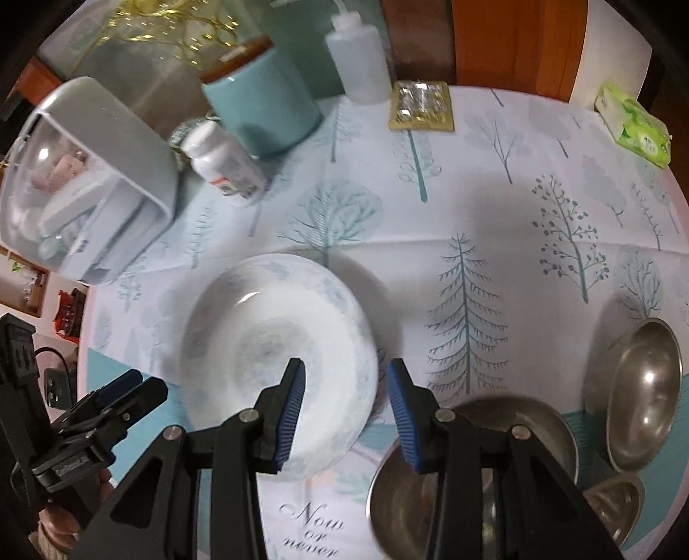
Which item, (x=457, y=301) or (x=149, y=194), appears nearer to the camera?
(x=457, y=301)

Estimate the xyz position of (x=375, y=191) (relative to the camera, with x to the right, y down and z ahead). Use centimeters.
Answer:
(2.7, -9.6, 22.6)

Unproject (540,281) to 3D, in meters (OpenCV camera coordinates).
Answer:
(0.154, -0.013, 0.167)

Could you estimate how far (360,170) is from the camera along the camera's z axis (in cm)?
23.7

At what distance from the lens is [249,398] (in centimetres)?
20.5

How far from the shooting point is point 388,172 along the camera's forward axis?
22.9cm

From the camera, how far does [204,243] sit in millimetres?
269

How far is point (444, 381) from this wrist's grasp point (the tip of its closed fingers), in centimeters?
8.4

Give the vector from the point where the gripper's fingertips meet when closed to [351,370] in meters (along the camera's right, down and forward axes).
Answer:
(0.003, 0.018, 0.060)

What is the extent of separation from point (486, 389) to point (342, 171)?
233mm

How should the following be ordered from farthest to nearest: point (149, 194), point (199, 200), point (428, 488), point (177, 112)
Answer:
point (177, 112), point (199, 200), point (149, 194), point (428, 488)

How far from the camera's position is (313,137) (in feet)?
0.886

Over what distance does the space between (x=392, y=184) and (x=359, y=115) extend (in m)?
0.124

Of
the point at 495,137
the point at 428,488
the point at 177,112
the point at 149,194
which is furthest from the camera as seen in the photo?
the point at 177,112

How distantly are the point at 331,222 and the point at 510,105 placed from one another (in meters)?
0.281

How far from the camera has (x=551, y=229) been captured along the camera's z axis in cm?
17.3

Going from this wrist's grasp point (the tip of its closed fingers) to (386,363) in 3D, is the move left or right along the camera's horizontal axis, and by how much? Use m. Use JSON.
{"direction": "right", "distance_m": 0.028}

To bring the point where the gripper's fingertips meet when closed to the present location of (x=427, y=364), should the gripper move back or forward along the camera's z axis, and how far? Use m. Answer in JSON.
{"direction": "forward", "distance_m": 0.048}

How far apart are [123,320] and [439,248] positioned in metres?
0.426

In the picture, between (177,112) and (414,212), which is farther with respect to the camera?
(177,112)

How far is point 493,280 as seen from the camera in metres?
0.179

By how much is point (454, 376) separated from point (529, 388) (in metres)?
0.062

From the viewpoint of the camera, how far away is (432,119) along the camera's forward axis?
0.230 m

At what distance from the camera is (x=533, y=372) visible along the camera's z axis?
15.3cm

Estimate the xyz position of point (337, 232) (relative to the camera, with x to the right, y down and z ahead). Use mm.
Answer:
(-7, -56, 224)

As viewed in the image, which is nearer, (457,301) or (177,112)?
(457,301)

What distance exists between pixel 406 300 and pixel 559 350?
0.432ft
